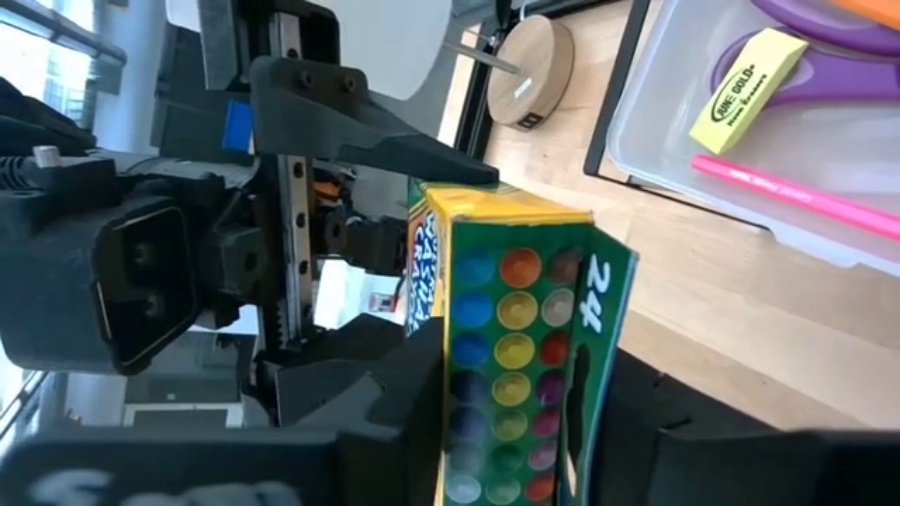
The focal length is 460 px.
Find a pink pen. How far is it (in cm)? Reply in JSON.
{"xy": [802, 196], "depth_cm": 17.2}
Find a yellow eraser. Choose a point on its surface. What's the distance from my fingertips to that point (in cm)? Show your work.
Where the fingertips would meet: at (495, 333), depth ≈ 10.9 cm
Yellow eraser: at (747, 92), depth ≈ 18.7 cm
Ahead = object depth - fingertip depth = 18.7 - 10.9 = 7.8 cm
Right of the fingertips ≈ 11.2 cm
Down from the fingertips ≈ -8.7 cm
Total distance = √(ahead² + right² + down²) = √(7.8² + 11.2² + (-8.7)²) = 16.2 cm
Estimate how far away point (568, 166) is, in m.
0.521
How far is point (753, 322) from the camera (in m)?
0.325
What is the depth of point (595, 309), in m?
0.075
